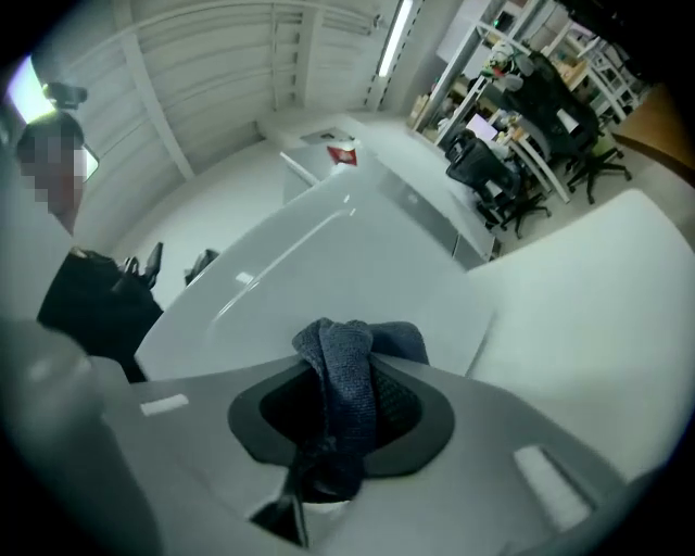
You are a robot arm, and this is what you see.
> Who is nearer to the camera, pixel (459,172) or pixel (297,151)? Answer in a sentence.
Out of pixel (459,172) and pixel (297,151), closest to the camera is pixel (297,151).
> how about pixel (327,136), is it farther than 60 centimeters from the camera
Yes.
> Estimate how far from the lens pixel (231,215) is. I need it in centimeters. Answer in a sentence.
Pixel (231,215) lies at roughly 109.0 centimeters from the camera.
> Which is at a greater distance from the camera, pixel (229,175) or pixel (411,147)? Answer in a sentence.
As for pixel (229,175) and pixel (411,147), the farther away is pixel (411,147).
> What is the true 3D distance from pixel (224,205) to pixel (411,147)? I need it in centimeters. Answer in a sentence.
Measured point to point, pixel (224,205) and pixel (411,147) are 220.4 centimeters apart.
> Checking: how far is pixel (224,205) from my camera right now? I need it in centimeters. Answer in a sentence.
The photo places pixel (224,205) at a depth of 109.8 centimeters.
